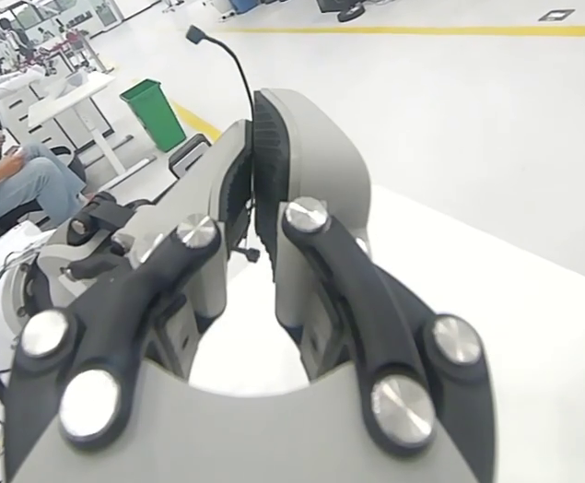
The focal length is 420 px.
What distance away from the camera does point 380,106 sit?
211.2cm

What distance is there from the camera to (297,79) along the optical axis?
9.067ft

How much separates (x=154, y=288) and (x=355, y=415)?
0.04 meters

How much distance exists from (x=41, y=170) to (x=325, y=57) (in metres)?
2.04

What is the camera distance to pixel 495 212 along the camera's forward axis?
142.8 centimetres

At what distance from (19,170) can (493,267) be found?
211.9cm

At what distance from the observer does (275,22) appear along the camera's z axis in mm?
4009

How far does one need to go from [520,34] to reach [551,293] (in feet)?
7.13

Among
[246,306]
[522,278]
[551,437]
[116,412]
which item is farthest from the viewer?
[246,306]

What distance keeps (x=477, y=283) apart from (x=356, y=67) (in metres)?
2.36

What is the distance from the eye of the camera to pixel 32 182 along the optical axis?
75.50 inches

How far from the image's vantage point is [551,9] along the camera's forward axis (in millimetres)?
2110

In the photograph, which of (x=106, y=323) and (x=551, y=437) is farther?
(x=551, y=437)

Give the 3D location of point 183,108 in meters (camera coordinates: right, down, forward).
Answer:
(-0.876, -1.060, 3.096)

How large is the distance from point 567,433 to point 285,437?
0.38 meters

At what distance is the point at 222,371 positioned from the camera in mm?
522

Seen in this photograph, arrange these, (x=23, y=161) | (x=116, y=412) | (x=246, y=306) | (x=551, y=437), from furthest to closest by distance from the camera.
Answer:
(x=23, y=161) → (x=246, y=306) → (x=551, y=437) → (x=116, y=412)

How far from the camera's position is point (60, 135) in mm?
3061

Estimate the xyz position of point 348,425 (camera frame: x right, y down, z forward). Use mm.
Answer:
(7, 24, 71)

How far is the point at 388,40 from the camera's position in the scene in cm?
264.0

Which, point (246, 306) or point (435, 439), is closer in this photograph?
point (435, 439)

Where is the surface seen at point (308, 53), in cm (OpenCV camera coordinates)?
(13.1, -148.1, 303.4)

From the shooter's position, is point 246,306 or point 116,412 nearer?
point 116,412
